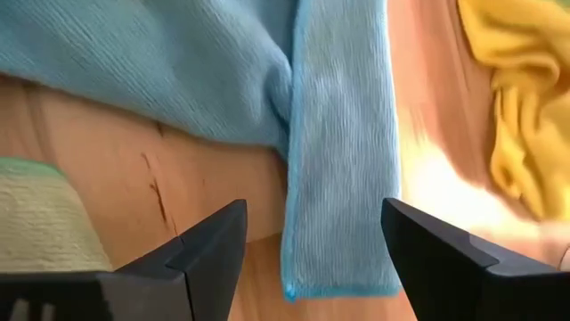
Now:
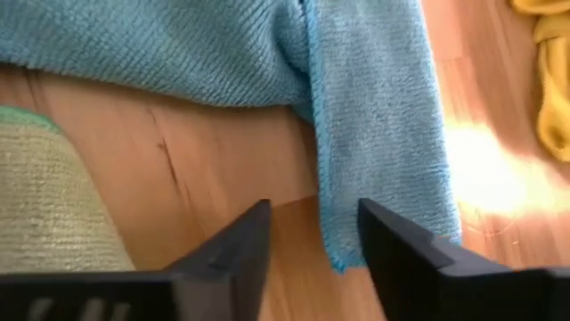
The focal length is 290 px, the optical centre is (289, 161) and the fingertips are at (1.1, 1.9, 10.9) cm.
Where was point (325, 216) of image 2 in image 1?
[286, 251]
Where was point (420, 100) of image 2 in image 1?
[381, 161]
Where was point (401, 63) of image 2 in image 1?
[368, 126]
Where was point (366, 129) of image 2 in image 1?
[331, 180]
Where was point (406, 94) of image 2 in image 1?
[369, 154]
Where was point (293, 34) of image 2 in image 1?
[281, 90]
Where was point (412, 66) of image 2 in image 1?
[378, 130]
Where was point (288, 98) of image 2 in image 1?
[270, 142]
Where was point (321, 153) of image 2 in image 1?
[289, 194]
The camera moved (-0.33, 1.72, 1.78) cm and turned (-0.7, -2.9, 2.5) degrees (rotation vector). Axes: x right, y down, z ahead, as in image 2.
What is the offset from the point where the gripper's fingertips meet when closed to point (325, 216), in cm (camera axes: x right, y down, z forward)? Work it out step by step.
Match in image 1: (286, 251)
Lens distortion: small
With the camera's turn undone = (286, 251) rotated by (0.7, 2.9, -2.5) degrees = (305, 247)
Disparity in y = 247 − 216 = 31 px
Pixels from centre = 247 − 161 = 86 px
Depth = (focal length × move down − pixels from centre × move ahead) ÷ disparity = (290 × 1.72 − 86 × 1.78) ÷ 31 = (498.8 − 153.08) ÷ 31 = 345.72 ÷ 31 = 11.2 cm
Right of the camera = (x − centre x) × depth ÷ focal length = (325 − 289) × 11.2 ÷ 290 = 1.4 cm
Down from the camera = (y − centre y) × depth ÷ focal length = (216 − 161) × 11.2 ÷ 290 = 2.1 cm
From the fingertips = (right, down, depth) − fingertips = (1.4, 2.1, 11.2) − (1.1, 1.9, 10.9) = (0.3, 0.2, 0.3) cm
Would closing now pinch that exact spot? yes
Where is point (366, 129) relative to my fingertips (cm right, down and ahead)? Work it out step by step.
Match in image 1: (331, 180)
Lens distortion: small
With the camera's turn undone = (331, 180) rotated by (0.7, 2.9, -2.5) degrees = (347, 174)
Disparity in y = 174 − 129 = 45 px
Pixels from centre = 174 − 161 = 13 px
Depth = (focal length × move down − pixels from centre × move ahead) ÷ disparity = (290 × 1.72 − 13 × 1.78) ÷ 45 = (498.8 − 23.14) ÷ 45 = 475.66 ÷ 45 = 10.6 cm
Right of the camera = (x − centre x) × depth ÷ focal length = (366 − 289) × 10.6 ÷ 290 = 2.8 cm
Down from the camera = (y − centre y) × depth ÷ focal length = (129 − 161) × 10.6 ÷ 290 = -1.2 cm
From the fingertips = (right, down, depth) − fingertips = (2.8, -1.2, 10.6) − (1.1, 1.9, 10.9) = (1.7, -3.1, -0.3) cm
Would closing now pinch that exact spot? no
